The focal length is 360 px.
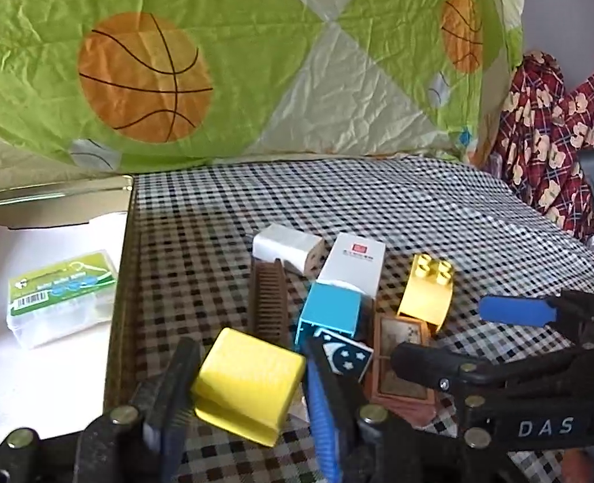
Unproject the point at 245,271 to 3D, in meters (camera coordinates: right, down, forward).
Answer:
(-0.040, 0.023, 0.271)

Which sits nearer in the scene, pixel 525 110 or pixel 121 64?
pixel 121 64

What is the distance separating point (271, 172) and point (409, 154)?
0.27 meters

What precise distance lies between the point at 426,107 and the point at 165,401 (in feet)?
2.01

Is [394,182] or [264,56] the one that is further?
[394,182]

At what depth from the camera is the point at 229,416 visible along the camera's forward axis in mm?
90

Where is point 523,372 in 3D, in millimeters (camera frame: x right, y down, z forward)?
(88, 47, 107)

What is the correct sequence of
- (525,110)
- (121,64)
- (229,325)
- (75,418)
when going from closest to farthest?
1. (75,418)
2. (229,325)
3. (121,64)
4. (525,110)

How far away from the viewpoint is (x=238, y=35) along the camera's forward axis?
36.2 cm

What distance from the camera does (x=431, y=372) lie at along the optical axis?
0.454 ft

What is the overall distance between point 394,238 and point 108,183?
0.910ft

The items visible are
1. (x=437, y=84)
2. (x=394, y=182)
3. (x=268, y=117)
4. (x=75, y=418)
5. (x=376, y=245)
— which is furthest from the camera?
(x=437, y=84)

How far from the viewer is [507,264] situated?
0.34 m

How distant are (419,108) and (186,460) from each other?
0.59m

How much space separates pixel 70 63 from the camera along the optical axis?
28.1 cm

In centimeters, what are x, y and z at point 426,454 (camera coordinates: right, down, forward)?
(3.2, 4.8, 6.7)

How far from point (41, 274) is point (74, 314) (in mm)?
43

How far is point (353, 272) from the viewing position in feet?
0.79

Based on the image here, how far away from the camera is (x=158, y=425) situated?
6.7cm

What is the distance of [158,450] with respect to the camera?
0.06m

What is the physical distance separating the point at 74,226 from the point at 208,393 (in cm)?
27.4

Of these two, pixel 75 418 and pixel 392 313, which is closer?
pixel 75 418

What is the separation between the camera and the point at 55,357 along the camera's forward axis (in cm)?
16.1
